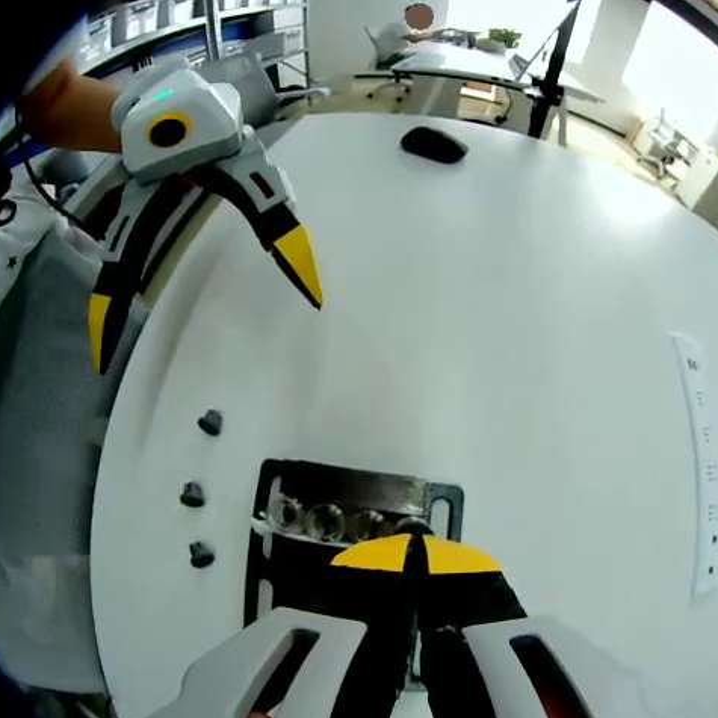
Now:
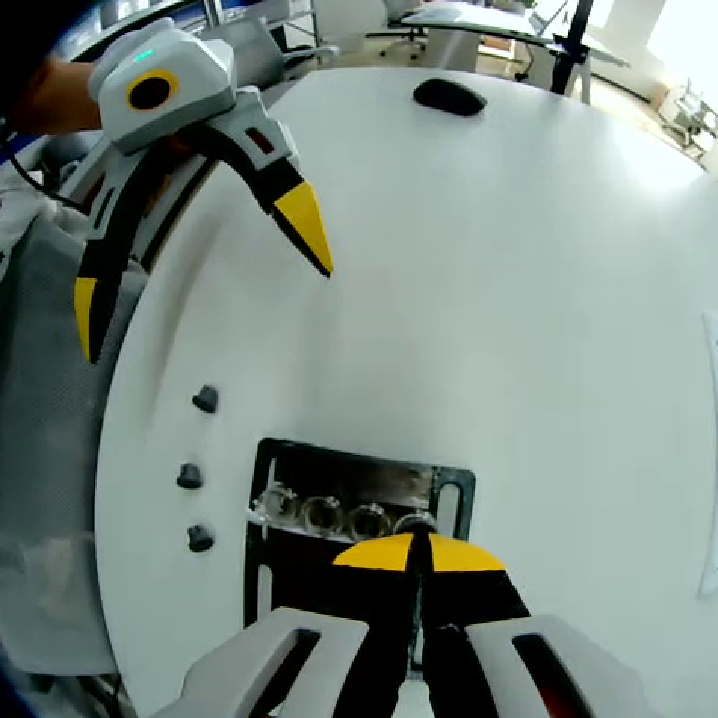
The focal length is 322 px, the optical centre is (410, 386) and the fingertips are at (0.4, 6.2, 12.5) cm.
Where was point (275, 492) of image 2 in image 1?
[283, 500]
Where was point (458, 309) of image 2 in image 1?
[440, 337]
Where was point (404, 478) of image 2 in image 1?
[399, 488]
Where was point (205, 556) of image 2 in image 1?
[207, 572]
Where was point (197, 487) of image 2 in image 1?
[199, 505]
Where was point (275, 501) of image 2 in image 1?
[281, 510]
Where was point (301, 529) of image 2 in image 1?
[305, 536]
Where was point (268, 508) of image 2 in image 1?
[274, 517]
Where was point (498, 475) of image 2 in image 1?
[484, 489]
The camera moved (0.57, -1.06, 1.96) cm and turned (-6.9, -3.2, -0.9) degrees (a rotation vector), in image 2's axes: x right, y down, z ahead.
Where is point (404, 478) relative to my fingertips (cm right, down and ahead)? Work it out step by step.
Same point in image 1: (399, 488)
Lens distortion: small
With the camera's turn undone = (399, 488) rotated by (6.9, 3.2, 0.9) degrees = (416, 447)
Parallax in y = 447 − 478 = -31 px
Pixels from centre = 447 − 386 = 61 px
Depth = (focal length × move down − pixels from centre × move ahead) / parallax = (322 × (-1.06) − 61 × 1.96) / (-31) = (-341.32 − 119.56) / (-31) = -460.88 / (-31) = 14.9 cm
Right of the camera = (x − centre x) × depth / focal length = (404 − 410) × 14.9 / 322 = -0.3 cm
Down from the camera = (y − centre y) × depth / focal length = (478 − 386) × 14.9 / 322 = 4.3 cm
From the fingertips = (right, down, depth) − fingertips = (-0.3, 4.3, 14.9) − (0.4, 6.2, 12.5) = (-0.7, -1.9, 2.4) cm
If I closed now, would that point be between the fingertips? no
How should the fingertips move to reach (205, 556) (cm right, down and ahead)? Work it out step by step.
Same point in image 1: (207, 572)
Lens distortion: too large to triangulate
Estimated depth ≈ 17.0 cm
Right of the camera ≈ -14.4 cm
Down from the camera ≈ 12.0 cm
From the fingertips = (right, down, depth) − fingertips = (-14.4, 12.0, 17.0) − (0.4, 6.2, 12.5) = (-14.8, 5.8, 4.5) cm
If I closed now, would that point be between the fingertips? no
